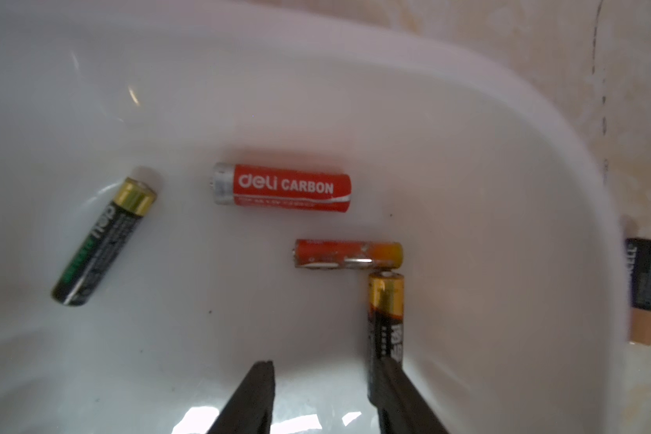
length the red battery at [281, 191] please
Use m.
0.05 metres
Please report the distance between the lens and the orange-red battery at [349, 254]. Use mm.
103 millimetres
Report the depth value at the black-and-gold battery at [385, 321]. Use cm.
10 centimetres
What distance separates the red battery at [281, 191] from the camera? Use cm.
9 centimetres
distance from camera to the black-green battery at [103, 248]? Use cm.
9 centimetres
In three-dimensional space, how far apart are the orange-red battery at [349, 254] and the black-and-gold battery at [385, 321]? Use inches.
1 inch
